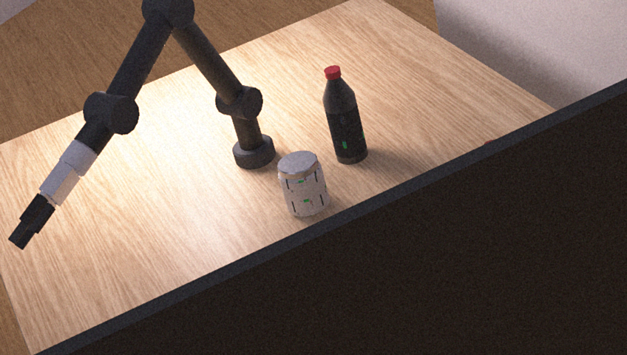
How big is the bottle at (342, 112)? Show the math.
Actual size ~ 19.6 cm
Opposite edges: (330, 65), (355, 163)
Size in the image = sqrt((355 - 330)**2 + (163 - 65)**2) = 101 px
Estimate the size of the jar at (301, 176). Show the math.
Actual size ~ 11.8 cm
Opposite edges: (294, 151), (312, 215)
Size in the image = sqrt((312 - 294)**2 + (215 - 151)**2) = 66 px
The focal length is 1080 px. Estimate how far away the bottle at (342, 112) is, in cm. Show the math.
Distance = focal length * actual size / size in the image = 1080 * 19.6 / 101 = 209.6 cm
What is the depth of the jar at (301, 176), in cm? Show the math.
Distance = focal length * actual size / size in the image = 1080 * 11.8 / 66 = 193.1 cm
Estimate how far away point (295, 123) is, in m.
2.201
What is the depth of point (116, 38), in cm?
450.2
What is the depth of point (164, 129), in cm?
230.3
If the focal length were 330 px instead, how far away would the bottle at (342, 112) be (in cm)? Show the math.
Distance = focal length * actual size / size in the image = 330 * 19.6 / 101 = 64.0 cm
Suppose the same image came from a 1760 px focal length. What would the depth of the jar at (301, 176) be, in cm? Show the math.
Distance = focal length * actual size / size in the image = 1760 * 11.8 / 66 = 314.7 cm
